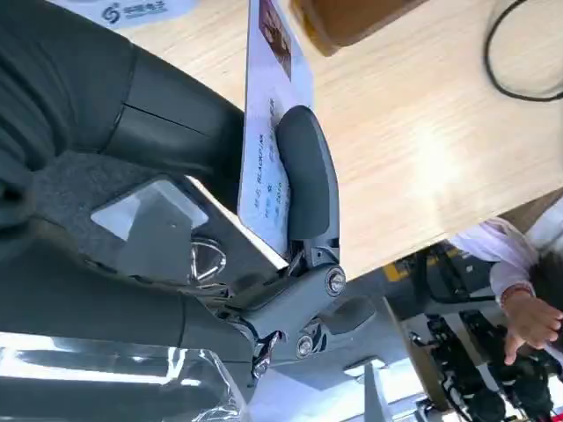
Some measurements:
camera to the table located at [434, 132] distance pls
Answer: 39.5cm.
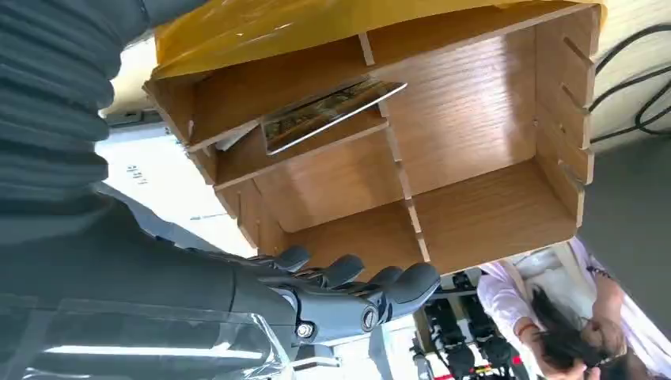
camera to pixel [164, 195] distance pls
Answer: 28.5cm.
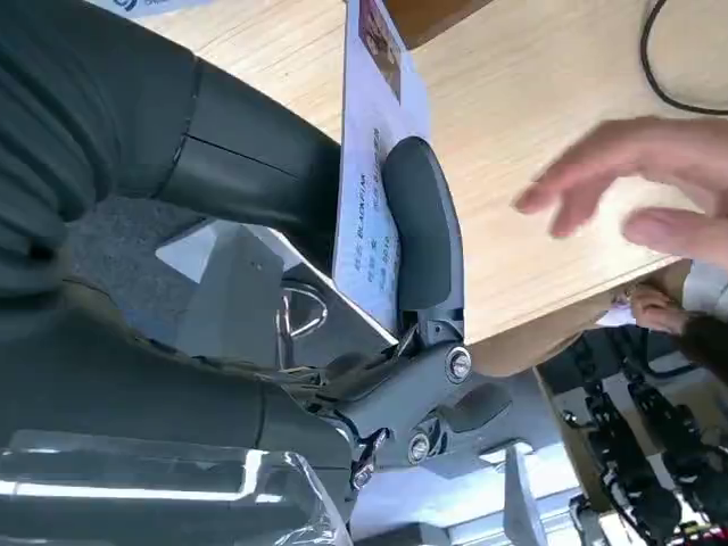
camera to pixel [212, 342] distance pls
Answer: 114.1cm.
